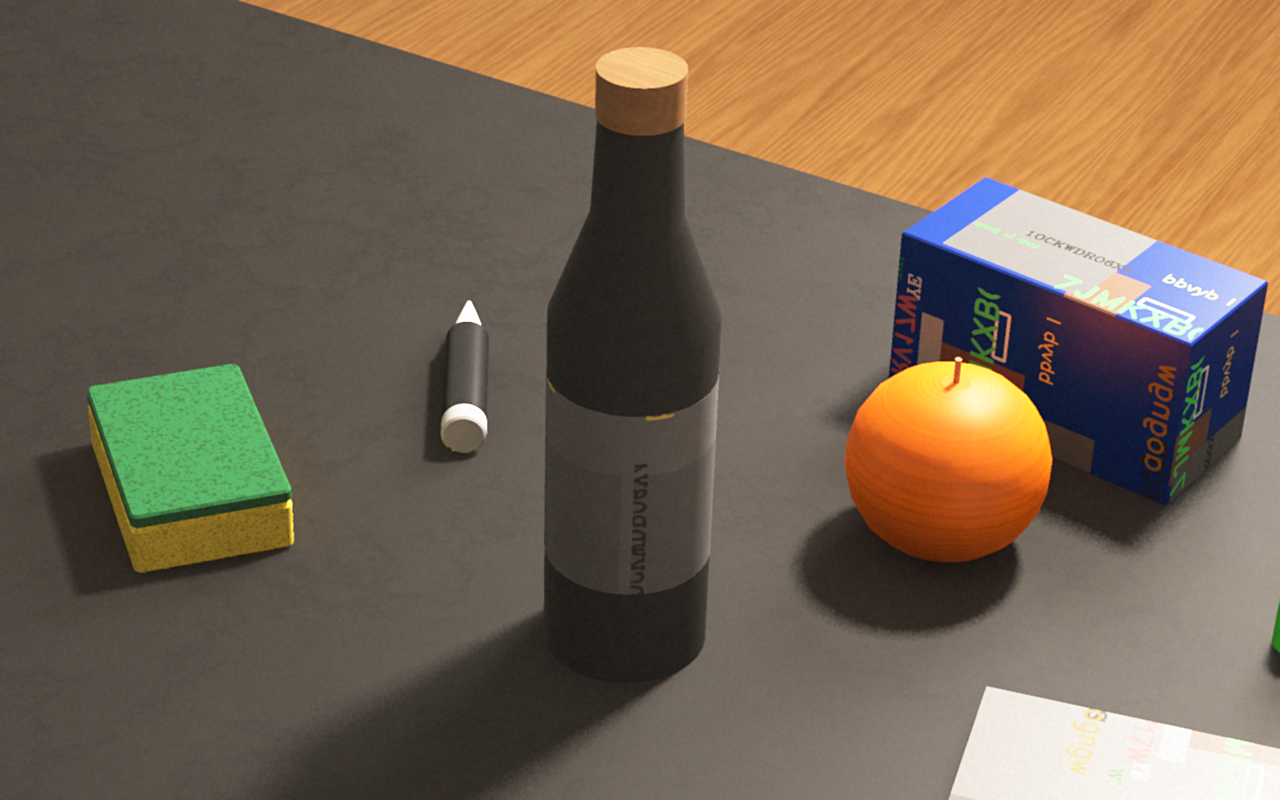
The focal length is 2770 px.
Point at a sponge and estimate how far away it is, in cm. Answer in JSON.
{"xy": [189, 468], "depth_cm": 105.7}
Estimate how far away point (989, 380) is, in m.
1.045
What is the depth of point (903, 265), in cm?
113.4
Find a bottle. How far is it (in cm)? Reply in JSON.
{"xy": [631, 396], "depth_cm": 93.2}
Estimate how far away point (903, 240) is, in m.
1.129
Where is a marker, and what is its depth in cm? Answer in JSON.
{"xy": [465, 384], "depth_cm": 112.9}
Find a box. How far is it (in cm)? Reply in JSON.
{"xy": [1085, 331], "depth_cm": 108.9}
